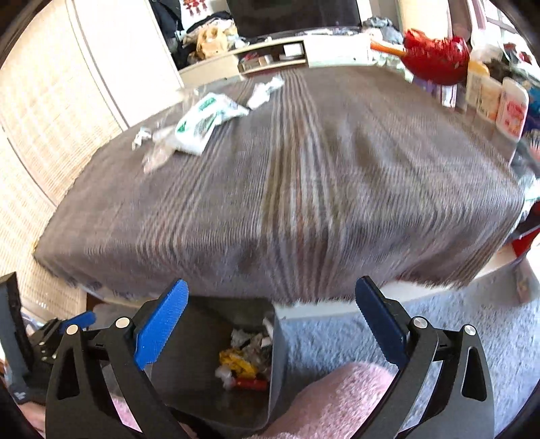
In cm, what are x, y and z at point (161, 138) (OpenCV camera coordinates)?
(-15.6, -11.9, 25.1)

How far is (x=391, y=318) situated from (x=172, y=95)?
4.036 ft

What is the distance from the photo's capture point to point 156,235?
0.166 m

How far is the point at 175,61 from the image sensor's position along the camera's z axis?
1259 millimetres

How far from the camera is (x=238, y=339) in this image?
16.37 inches

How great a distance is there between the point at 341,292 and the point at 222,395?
0.370 metres

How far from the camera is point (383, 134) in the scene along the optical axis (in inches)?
7.08

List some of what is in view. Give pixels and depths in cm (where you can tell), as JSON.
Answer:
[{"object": "pink fleece sleeve", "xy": [324, 402]}, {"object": "red basket", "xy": [435, 60]}, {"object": "green-and-white packet", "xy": [199, 121], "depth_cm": 25.1}]

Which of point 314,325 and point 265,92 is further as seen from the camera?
point 314,325

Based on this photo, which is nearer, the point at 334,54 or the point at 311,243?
the point at 311,243

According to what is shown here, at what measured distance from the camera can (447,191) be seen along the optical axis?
12.0 centimetres

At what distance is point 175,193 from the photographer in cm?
19.9

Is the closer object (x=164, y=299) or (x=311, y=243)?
(x=164, y=299)

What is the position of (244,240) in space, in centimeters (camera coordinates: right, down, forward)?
(-1.8, 1.3, 14.4)

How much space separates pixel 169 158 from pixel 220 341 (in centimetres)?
39.9

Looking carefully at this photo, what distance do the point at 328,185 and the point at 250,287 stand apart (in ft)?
0.426

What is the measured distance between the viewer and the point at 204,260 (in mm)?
157

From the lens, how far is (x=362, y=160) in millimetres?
161
